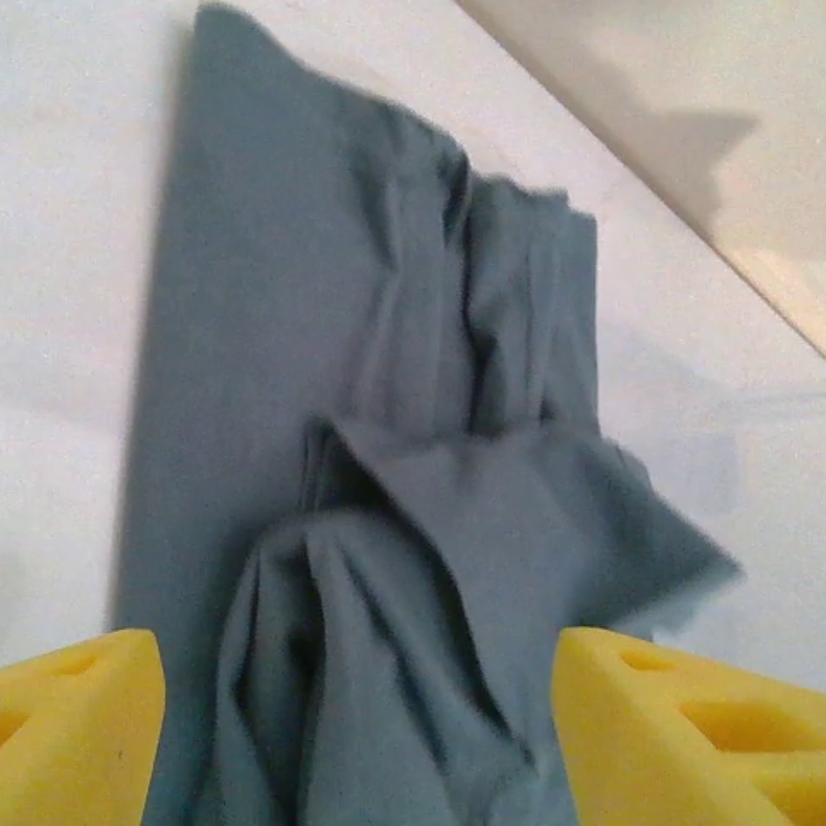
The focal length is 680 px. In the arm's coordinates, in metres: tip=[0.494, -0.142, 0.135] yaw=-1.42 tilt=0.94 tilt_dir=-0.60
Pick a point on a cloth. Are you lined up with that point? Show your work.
Cloth: at (377, 498)
Going straight down, the gripper lands at: (66, 609)
Offset right in the picture ≈ 0.085 m
Offset up in the picture ≈ 0.031 m
Picture right, in the arm's axes = (cos(yaw), sin(yaw)) = (cos(-1.42), sin(-1.42)) = (0.150, -0.989)
Picture up, in the arm's axes = (-sin(yaw), cos(yaw)) = (0.989, 0.150)
Move = offset right · picture right + offset up · picture up = 0.085 · (0.150, -0.989) + 0.031 · (0.989, 0.150) = (0.043, -0.079) m
Goal = tip + move = (0.494, -0.142) + (0.043, -0.079) = (0.537, -0.221) m
Length of the move = √(0.043² + (-0.079)²) = 0.090 m
Lined up (within 0.02 m)? 0.090 ≥ 0.02, so no
